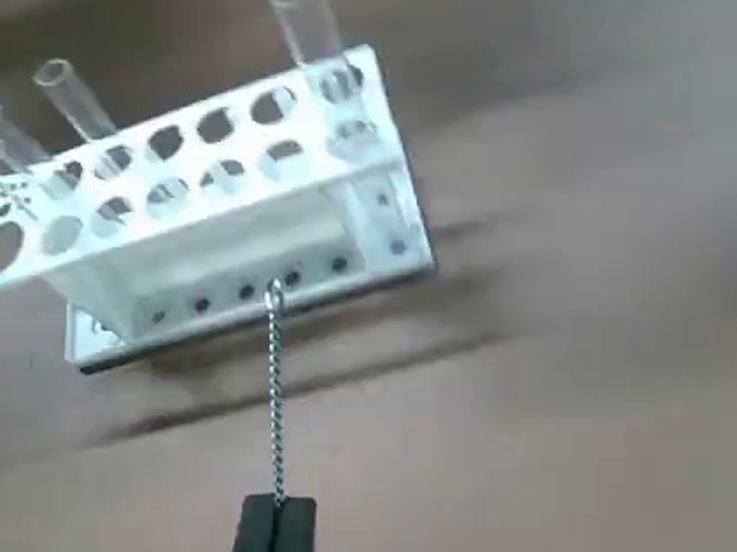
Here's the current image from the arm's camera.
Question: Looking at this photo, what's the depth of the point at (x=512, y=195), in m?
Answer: 0.374 m

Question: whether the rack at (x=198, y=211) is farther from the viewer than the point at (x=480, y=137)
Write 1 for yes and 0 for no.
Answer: 0

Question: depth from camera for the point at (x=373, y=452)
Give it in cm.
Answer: 32.4 cm

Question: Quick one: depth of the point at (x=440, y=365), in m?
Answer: 0.337 m

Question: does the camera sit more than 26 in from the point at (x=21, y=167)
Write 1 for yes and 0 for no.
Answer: 0

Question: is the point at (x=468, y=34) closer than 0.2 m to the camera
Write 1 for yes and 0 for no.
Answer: 0

